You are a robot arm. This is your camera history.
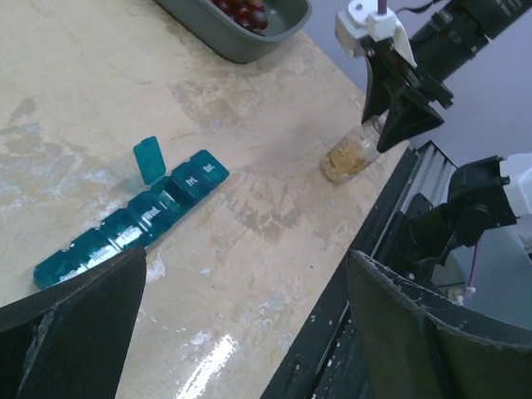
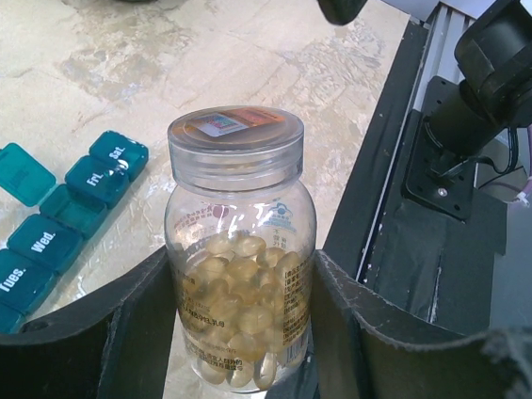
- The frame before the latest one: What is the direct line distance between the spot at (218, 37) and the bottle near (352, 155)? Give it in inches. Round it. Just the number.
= 9
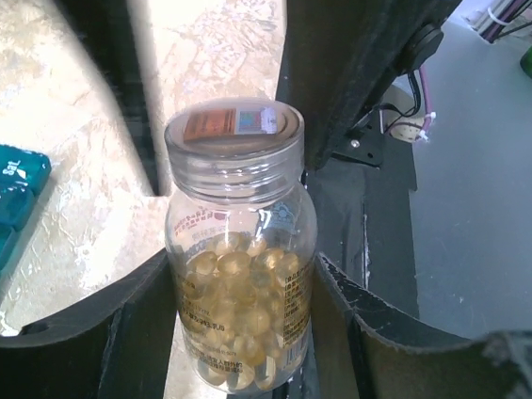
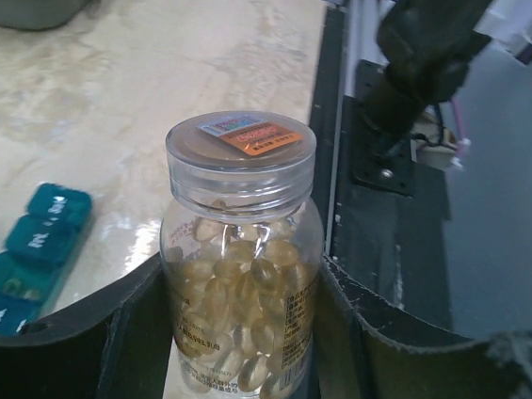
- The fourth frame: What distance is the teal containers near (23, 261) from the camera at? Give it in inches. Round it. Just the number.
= 10
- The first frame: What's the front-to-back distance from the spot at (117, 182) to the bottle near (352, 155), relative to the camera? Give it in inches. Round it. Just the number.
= 5
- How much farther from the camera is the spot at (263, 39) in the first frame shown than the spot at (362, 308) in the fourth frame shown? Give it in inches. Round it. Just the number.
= 16
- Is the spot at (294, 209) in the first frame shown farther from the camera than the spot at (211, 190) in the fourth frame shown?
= yes
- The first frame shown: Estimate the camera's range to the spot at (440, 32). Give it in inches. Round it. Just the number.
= 14
